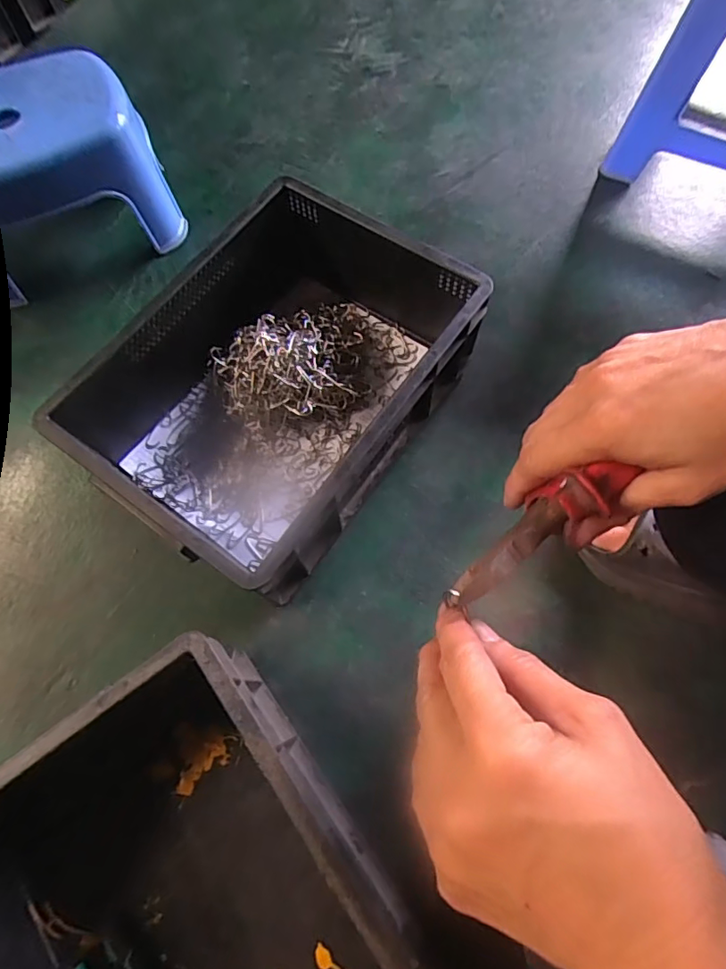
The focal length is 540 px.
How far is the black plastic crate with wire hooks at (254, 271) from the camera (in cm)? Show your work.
Opposite edges: (388, 229), (150, 528)
True size ≈ 36.1 cm
Size in the image = √((388 - 150)² + (528 - 229)²) = 382 px
Depth = focal length · true size / size in the image = 540 · 36.1 / 382 = 51.0 cm
